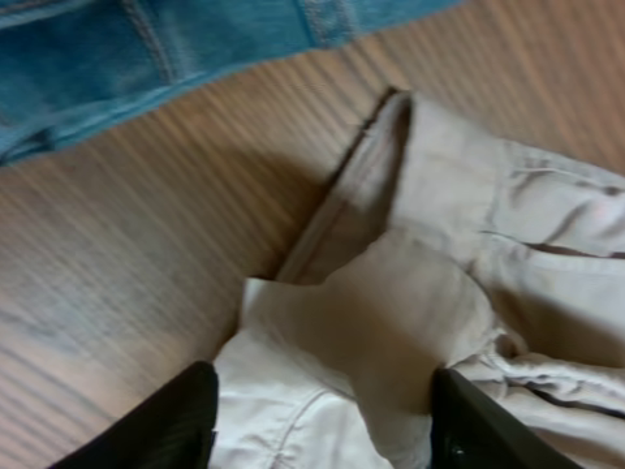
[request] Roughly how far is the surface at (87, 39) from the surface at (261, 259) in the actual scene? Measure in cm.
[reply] Approximately 9.8 cm
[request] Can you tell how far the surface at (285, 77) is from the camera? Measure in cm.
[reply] Approximately 14.9 cm
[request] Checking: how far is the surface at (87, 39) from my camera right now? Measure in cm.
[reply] Approximately 8.4 cm
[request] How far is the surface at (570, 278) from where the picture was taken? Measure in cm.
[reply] Approximately 16.8 cm
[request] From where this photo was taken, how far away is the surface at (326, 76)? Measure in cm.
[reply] Approximately 15.1 cm
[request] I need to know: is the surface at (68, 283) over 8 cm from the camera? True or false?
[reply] True
